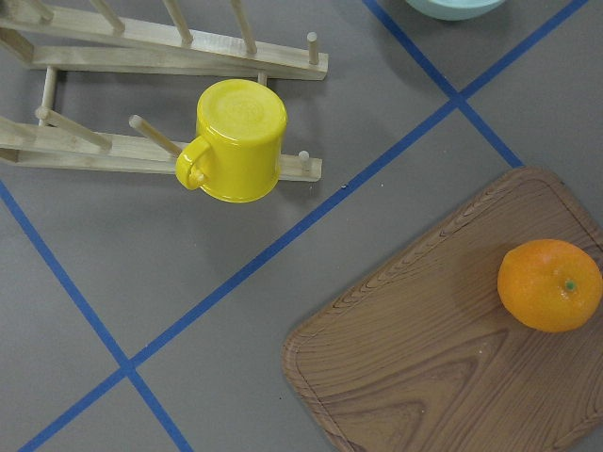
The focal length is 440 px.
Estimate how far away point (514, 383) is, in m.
0.38
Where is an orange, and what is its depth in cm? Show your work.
Location: (549, 280)
Edge pixels: (550, 239), (550, 331)
Apparent size = 331 - 239 = 92 px
Real size ~ 7.1 cm
Depth = focal length * real size / apparent size = 440 * 7.1 / 92 = 34.0 cm
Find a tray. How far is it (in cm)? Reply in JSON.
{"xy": [417, 362], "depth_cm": 38.1}
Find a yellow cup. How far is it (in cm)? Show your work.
Location: (231, 159)
Edge pixels: (217, 198), (257, 82)
Apparent size = sqrt((257 - 217)**2 + (198 - 82)**2) = 123 px
Real size ~ 9.5 cm
Depth = focal length * real size / apparent size = 440 * 9.5 / 123 = 34.0 cm
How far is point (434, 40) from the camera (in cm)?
42.2
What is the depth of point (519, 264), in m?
0.34
